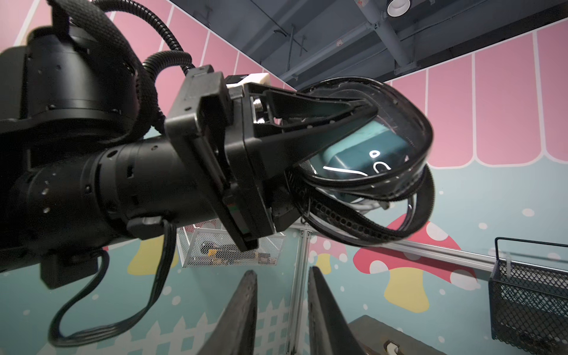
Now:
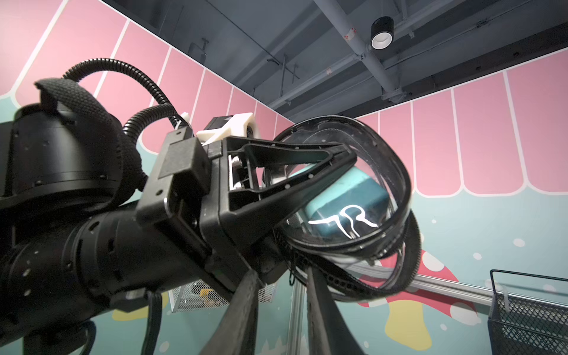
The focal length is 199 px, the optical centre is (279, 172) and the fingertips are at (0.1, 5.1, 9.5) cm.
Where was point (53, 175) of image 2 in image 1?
[67, 101]
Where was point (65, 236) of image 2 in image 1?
[82, 162]
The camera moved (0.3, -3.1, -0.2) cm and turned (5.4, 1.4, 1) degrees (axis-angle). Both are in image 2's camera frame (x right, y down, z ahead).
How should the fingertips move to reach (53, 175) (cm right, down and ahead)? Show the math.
In image 1: (67, 101)
Lens distortion: small, but non-square pixels can throw off triangulation
Depth ≈ 11.0 cm
Right of the camera = (x - centre x) × depth / focal length = (53 - 279) × 11.0 / 199 = -12.5 cm
Down from the camera = (y - centre y) × depth / focal length = (175 - 172) × 11.0 / 199 = 0.2 cm
Offset = (right, down, depth) - fingertips = (-12.5, 0.2, 11.0) - (0.1, 5.1, 9.5) = (-12.6, -4.9, 1.5) cm
Between the fingers? no
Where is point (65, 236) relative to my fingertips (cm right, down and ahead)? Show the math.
In image 1: (82, 162)
Lens distortion: small, but non-square pixels can throw off triangulation
Depth ≈ 10.8 cm
Right of the camera ≈ -11.7 cm
Down from the camera ≈ 3.3 cm
Offset = (right, down, depth) - fingertips = (-11.7, 3.3, 10.8) - (0.1, 5.1, 9.5) = (-11.8, -1.8, 1.3) cm
Between the fingers? no
